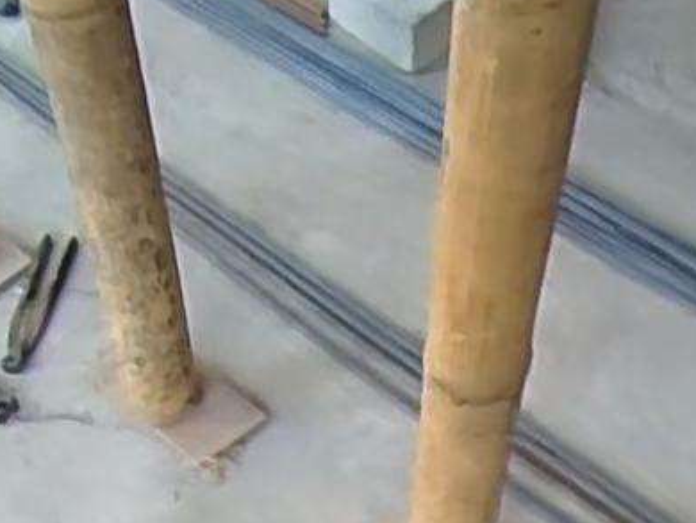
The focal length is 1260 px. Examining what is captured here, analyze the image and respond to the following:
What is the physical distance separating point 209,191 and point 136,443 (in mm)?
366

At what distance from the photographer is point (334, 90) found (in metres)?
1.797

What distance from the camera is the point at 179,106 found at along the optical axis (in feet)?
5.736

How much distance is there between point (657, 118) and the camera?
1.669 metres

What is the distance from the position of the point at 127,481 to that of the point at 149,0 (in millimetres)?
753

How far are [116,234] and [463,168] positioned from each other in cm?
54.3

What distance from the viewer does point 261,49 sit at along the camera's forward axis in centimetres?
186.2

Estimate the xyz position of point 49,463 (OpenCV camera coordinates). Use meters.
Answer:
(-0.350, 0.236, 1.469)

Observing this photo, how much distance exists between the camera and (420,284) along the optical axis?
1.676 m

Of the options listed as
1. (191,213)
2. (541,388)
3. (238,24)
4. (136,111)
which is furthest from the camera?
(238,24)

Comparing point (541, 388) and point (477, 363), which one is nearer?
point (477, 363)

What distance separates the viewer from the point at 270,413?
60.35 inches

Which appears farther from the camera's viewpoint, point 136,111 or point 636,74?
point 636,74

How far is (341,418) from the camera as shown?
1.536 m

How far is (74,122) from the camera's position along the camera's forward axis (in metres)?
1.151

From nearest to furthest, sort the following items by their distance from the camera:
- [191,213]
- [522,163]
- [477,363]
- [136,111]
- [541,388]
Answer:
[522,163] < [477,363] < [136,111] < [541,388] < [191,213]

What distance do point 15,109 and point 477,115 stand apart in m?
1.190

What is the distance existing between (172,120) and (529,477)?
0.686 metres

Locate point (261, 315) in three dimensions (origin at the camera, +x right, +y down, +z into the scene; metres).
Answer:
(-0.110, 0.068, 1.604)

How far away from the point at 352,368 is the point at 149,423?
26.0 centimetres

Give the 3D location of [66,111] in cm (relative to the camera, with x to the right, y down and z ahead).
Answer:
(-25.5, -13.6, 114.2)

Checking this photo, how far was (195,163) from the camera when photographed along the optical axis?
168.8cm
